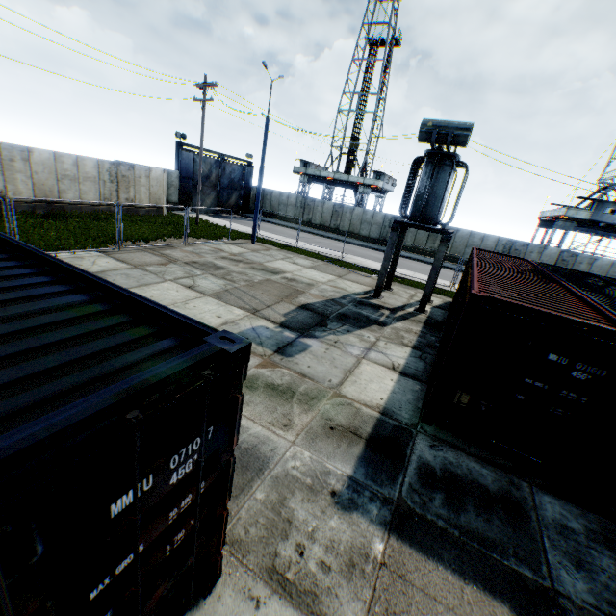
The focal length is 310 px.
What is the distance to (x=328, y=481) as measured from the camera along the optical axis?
488 cm

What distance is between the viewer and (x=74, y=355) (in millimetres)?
2041

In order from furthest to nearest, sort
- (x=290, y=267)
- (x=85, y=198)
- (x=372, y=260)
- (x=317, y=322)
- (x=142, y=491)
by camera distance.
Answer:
1. (x=372, y=260)
2. (x=85, y=198)
3. (x=290, y=267)
4. (x=317, y=322)
5. (x=142, y=491)

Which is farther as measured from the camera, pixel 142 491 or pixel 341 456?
pixel 341 456

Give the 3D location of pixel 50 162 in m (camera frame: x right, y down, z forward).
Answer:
(-14.85, -8.41, 17.77)

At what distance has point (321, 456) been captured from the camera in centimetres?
532

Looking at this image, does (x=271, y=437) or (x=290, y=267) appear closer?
(x=271, y=437)

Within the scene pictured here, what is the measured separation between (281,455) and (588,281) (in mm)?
13463

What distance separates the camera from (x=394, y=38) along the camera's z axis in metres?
41.8

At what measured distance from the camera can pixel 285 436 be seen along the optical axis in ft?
18.4

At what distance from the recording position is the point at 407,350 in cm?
994

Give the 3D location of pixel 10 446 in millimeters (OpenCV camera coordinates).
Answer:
(-1211, 561, 1252)

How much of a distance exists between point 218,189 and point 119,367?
35.9 meters

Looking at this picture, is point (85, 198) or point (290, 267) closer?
point (290, 267)

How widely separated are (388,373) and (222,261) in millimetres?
10890

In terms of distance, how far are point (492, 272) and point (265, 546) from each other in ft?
29.7

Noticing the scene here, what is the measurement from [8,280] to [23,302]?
1.98 ft

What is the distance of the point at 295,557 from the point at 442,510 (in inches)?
96.3

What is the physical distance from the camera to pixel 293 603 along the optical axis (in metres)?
3.38

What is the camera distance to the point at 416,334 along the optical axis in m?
11.4

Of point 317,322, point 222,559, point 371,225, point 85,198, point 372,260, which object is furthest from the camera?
point 371,225

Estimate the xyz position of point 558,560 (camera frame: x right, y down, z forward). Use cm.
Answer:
(356, 359, 437)

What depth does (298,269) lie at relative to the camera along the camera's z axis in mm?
17359
